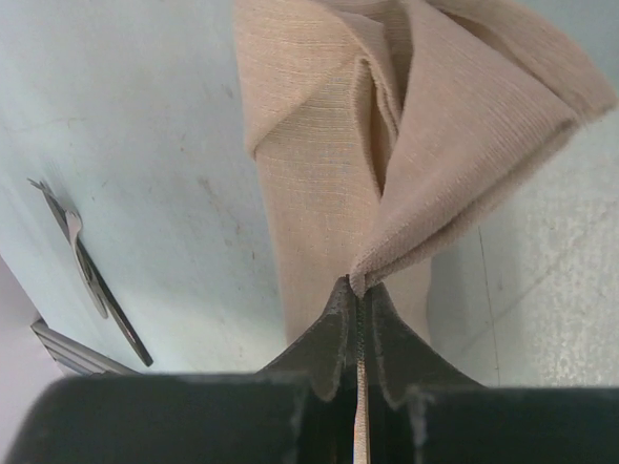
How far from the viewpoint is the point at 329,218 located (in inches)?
8.25

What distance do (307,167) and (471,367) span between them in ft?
0.430

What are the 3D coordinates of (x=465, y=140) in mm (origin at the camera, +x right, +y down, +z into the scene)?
(41, -24, 116)

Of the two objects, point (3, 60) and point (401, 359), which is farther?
point (3, 60)

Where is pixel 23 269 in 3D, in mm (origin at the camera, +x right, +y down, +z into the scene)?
(-367, 49, 633)

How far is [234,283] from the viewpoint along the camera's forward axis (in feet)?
1.065

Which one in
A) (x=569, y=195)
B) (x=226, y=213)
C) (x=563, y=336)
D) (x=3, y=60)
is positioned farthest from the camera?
(x=3, y=60)

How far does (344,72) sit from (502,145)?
0.074m

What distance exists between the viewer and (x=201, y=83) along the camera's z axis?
24.0 centimetres

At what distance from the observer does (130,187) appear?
34.3 cm

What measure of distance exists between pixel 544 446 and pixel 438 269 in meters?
0.180

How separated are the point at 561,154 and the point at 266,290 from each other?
20.5 cm

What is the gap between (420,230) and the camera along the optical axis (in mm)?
122

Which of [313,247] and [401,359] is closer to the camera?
[401,359]

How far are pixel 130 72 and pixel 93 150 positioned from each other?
100 millimetres

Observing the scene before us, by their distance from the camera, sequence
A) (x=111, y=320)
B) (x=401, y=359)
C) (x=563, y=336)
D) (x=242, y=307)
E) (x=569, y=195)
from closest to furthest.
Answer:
(x=401, y=359), (x=569, y=195), (x=563, y=336), (x=242, y=307), (x=111, y=320)

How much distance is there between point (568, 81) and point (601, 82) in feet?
0.042

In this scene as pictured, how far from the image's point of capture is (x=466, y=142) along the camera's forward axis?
0.115 m

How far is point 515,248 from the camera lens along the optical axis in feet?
0.571

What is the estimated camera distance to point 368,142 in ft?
0.574

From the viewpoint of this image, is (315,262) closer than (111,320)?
Yes

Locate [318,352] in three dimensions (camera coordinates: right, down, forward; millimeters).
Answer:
(2, 23, 86)

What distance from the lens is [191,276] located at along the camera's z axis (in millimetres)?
358
